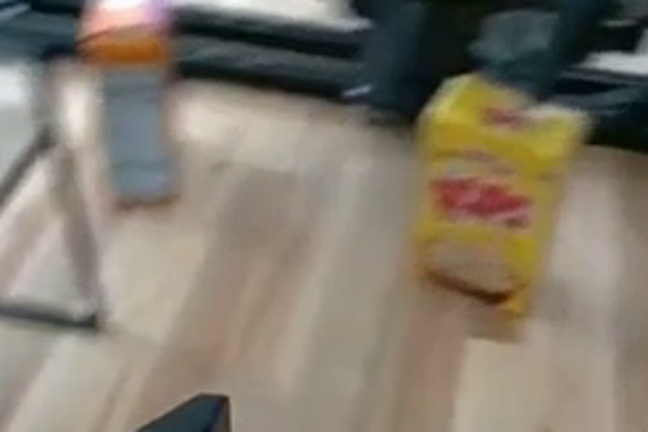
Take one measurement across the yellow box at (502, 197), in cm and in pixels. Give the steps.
Real size ≈ 7.3 cm
Edge pixels: (426, 173), (554, 214)
Size in the image = √((554 − 426)² + (214 − 173)²) = 134 px
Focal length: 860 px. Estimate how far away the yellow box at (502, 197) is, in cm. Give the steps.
Depth = focal length × real size ÷ size in the image = 860 × 7.3 ÷ 134 = 46.9 cm
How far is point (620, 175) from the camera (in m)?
0.611
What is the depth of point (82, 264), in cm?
51.8
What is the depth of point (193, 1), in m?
0.718
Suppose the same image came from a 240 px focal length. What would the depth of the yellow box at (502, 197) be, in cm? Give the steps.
Depth = focal length × real size ÷ size in the image = 240 × 7.3 ÷ 134 = 13.1 cm
